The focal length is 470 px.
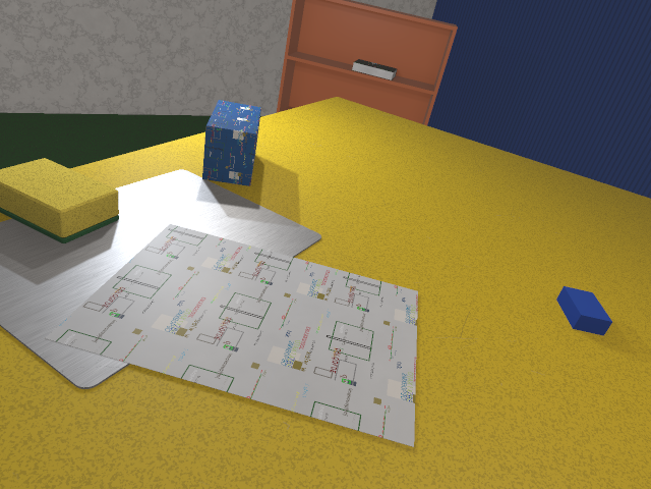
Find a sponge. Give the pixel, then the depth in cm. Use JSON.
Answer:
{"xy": [56, 200], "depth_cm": 47.5}

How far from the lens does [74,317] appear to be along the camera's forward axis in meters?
0.395

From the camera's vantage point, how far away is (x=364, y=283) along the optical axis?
524 mm

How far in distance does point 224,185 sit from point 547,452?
19.80 inches

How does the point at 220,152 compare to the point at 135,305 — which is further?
the point at 220,152

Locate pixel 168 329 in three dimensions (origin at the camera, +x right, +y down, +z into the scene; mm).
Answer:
(-135, 73, 405)

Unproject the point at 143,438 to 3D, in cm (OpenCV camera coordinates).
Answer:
(-12.2, 13.0, 31.7)

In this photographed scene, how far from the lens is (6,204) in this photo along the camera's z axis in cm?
49.2

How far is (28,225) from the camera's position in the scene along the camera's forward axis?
1.606ft

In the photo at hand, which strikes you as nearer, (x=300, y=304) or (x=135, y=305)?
(x=135, y=305)

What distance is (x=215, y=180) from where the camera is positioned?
67.4 centimetres

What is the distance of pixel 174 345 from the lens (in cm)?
39.0

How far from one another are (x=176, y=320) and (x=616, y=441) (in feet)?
1.283

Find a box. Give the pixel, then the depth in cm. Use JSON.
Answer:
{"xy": [231, 143], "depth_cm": 64.7}

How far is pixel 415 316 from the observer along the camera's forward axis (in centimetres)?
49.1

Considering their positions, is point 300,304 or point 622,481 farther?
point 300,304

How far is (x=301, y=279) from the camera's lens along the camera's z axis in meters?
0.507

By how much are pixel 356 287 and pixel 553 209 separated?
0.525 meters

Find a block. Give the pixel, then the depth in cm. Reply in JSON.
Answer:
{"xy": [584, 311], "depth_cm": 53.1}

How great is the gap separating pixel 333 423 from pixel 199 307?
16.6cm
